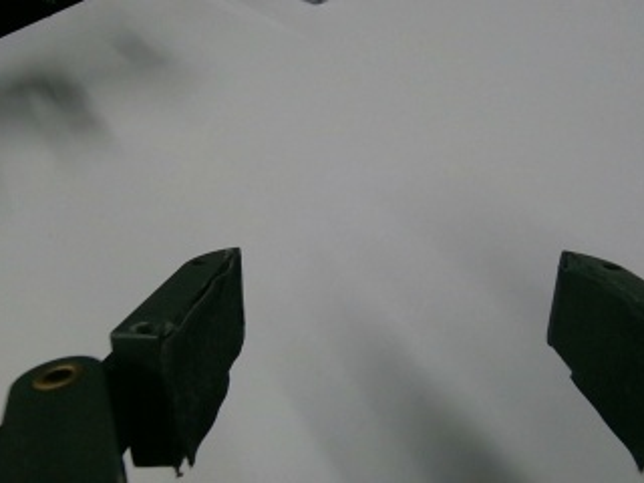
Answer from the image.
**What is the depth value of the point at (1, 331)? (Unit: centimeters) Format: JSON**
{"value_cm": 22.6}

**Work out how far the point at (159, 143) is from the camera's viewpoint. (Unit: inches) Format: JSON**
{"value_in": 11.5}

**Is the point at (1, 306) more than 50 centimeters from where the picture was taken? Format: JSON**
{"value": false}

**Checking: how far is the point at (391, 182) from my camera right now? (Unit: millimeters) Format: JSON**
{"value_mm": 213}

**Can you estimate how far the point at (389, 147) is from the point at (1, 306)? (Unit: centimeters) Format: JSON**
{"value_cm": 21.8}

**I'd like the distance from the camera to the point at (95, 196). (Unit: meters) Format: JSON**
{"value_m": 0.275}

